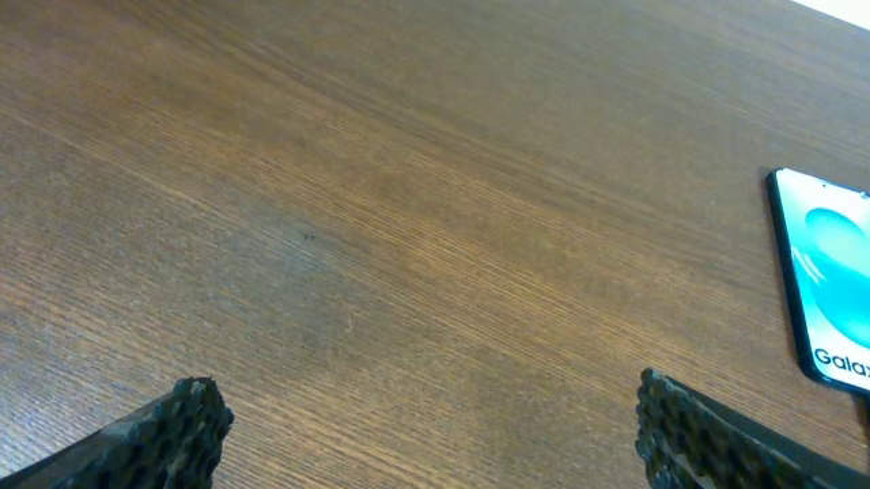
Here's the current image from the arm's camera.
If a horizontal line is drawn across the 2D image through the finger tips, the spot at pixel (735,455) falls below it.
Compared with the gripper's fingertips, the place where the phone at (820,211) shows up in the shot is higher.
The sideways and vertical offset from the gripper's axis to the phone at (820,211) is 26 centimeters right and 4 centimeters down.
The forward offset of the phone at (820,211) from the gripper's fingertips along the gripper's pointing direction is 20 centimeters.
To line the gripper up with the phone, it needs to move 26 centimeters right.
